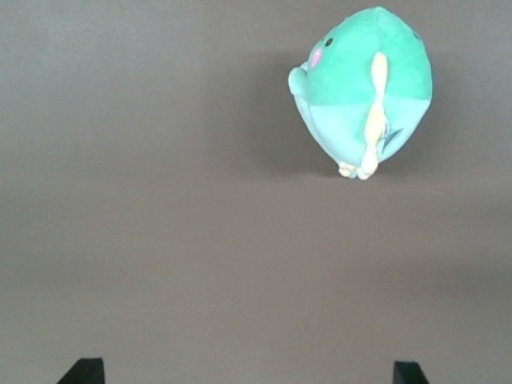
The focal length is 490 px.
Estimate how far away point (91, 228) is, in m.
0.588
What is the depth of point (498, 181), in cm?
56.1
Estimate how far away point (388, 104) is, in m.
0.370
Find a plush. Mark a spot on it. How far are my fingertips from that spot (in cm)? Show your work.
Where the fingertips would meet: pixel (253, 373), depth ≈ 16.4 cm
Plush: pixel (363, 85), depth ≈ 37.0 cm
Forward = object depth - fingertip depth = 37.0 - 16.4 = 20.6 cm
Right of the fingertips ≈ 6.9 cm
Down from the fingertips ≈ -14.2 cm
Total distance = √(forward² + right² + down²) = √(20.6² + 6.9² + (-14.2)²) = 26.0 cm
